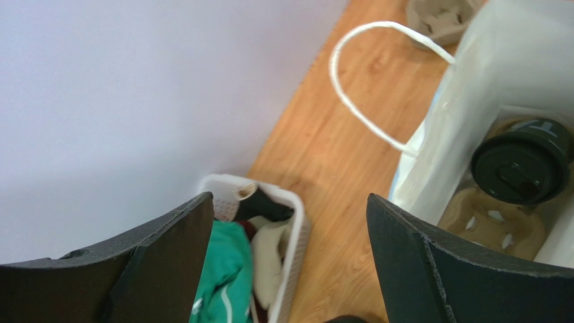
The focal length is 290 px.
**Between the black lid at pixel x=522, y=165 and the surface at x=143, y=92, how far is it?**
0.517 meters

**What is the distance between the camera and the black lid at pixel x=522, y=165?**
0.313 meters

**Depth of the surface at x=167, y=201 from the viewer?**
0.581 meters

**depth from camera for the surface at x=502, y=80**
0.327 meters

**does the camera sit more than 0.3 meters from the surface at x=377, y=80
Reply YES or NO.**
YES

